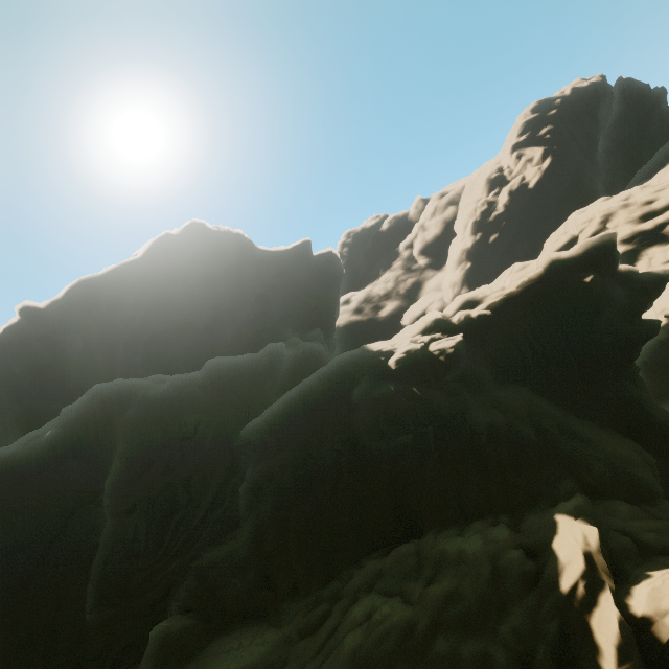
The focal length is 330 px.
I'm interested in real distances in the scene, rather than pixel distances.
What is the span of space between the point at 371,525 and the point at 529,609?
758cm

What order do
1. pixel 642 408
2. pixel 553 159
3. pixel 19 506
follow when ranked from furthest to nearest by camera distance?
pixel 553 159 → pixel 642 408 → pixel 19 506

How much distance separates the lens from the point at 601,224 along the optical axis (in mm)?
40375

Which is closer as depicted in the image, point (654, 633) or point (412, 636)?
point (654, 633)

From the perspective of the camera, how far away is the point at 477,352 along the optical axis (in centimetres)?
2027

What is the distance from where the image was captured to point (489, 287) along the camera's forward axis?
22031mm

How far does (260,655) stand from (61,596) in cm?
1150

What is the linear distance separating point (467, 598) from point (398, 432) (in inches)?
278

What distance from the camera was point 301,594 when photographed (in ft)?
47.8

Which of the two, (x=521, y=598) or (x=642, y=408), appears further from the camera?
(x=642, y=408)

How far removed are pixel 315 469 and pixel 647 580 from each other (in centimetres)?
1272

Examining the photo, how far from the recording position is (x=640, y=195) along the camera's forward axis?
3875cm

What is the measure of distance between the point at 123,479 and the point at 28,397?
94.2 feet

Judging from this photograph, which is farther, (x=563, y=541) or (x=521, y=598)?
(x=563, y=541)

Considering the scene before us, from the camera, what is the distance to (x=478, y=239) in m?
65.6

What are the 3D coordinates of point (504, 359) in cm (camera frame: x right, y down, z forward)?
(1064, 154, 2095)

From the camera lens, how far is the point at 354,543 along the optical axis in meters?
15.6

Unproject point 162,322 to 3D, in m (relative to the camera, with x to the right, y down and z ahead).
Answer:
(-18.09, -1.26, 35.19)

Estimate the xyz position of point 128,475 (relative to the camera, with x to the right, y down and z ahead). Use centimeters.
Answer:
(-1019, 694, 1652)

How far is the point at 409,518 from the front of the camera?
15.9 m

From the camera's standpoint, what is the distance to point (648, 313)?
28859mm

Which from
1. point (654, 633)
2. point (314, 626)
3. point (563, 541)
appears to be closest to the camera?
point (654, 633)

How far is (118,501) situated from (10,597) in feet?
19.8
